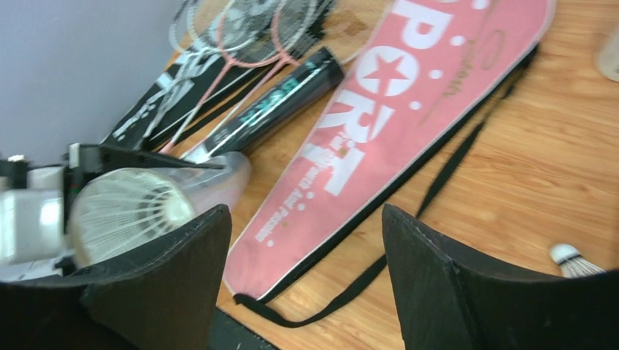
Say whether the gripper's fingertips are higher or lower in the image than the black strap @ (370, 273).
Higher
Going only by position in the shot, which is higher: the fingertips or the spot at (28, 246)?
The fingertips
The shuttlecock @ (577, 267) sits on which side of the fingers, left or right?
Right
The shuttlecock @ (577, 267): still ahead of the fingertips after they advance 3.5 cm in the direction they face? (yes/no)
Yes
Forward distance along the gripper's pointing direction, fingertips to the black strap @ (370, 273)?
95 mm
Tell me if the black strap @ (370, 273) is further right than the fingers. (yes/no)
Yes
